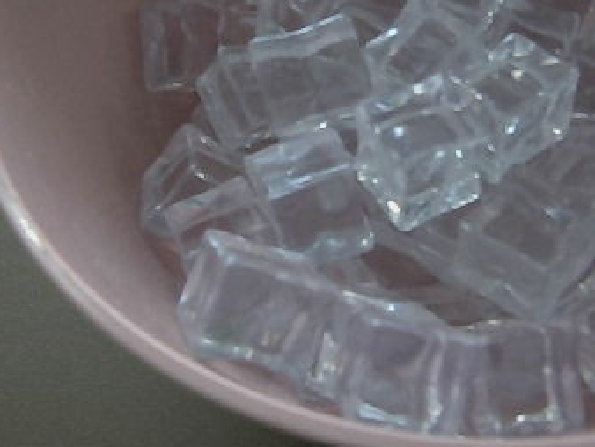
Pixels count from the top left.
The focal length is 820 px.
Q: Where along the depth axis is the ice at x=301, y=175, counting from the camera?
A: 18.0 centimeters
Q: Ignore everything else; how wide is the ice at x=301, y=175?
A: 2.1 centimeters
